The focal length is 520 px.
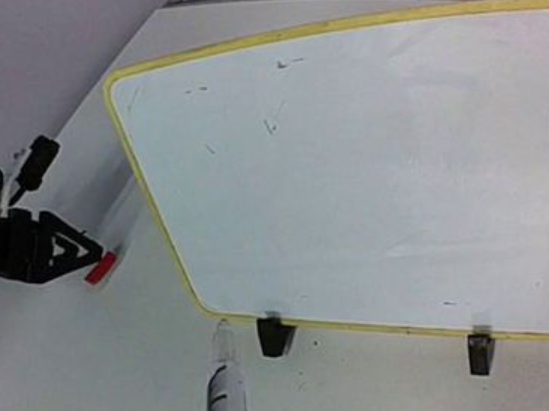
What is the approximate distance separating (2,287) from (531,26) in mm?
644

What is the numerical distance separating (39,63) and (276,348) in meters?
0.599

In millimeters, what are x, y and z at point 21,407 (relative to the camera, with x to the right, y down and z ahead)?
(-268, 211, 473)

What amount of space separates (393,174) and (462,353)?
0.493 ft

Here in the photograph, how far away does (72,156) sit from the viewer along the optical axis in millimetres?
696

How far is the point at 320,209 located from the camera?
12.26 inches

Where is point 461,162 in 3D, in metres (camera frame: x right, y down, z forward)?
(0.096, -0.023, 0.256)

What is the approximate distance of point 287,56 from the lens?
0.261 m

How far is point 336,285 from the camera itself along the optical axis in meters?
0.346

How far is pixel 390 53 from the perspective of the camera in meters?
0.238

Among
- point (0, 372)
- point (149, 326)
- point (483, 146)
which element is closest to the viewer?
point (483, 146)

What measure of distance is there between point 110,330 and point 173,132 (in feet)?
0.832

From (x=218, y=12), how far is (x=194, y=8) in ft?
0.223

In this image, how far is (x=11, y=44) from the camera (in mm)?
677

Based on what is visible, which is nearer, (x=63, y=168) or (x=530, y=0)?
(x=530, y=0)

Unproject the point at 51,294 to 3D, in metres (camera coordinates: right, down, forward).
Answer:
(-0.256, 0.100, 0.550)

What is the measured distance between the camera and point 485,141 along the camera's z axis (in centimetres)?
24.4

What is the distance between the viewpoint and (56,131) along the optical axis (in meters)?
0.775

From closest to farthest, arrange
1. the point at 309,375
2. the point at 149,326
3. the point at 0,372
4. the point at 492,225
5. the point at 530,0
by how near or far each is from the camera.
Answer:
the point at 530,0 < the point at 492,225 < the point at 309,375 < the point at 149,326 < the point at 0,372

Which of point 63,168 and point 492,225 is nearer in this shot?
point 492,225

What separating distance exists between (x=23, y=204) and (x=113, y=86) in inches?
18.13

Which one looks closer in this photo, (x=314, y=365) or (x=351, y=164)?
(x=351, y=164)

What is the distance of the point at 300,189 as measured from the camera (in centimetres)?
30.9
